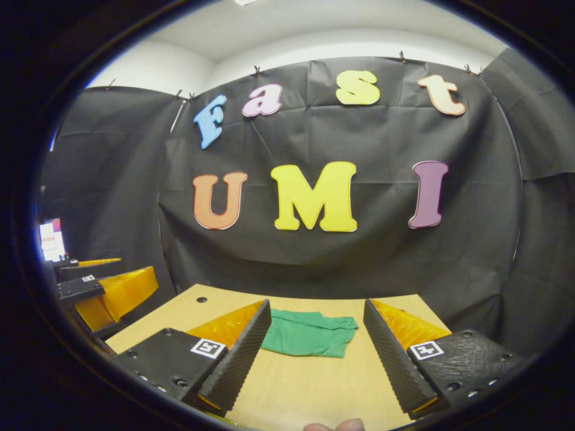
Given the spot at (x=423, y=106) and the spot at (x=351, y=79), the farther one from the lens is the spot at (x=351, y=79).
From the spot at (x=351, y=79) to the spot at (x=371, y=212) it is 73 cm.
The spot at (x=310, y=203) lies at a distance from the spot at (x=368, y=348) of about 64 cm.
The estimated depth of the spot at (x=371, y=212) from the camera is 68 cm.
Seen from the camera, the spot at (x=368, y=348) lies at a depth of 40 cm.
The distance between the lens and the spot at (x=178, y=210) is 93 cm.
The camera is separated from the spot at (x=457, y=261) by 55 cm.
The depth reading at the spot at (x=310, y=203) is 76 cm.
